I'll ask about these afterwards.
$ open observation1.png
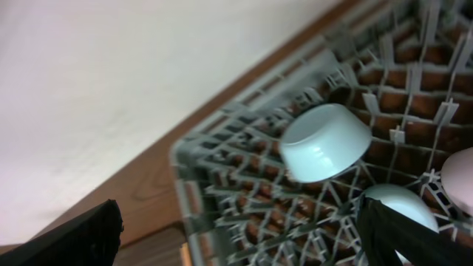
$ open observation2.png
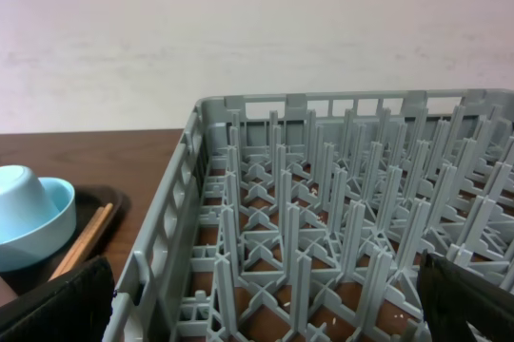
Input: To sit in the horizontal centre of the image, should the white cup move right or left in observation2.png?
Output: right
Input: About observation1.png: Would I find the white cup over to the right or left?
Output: right
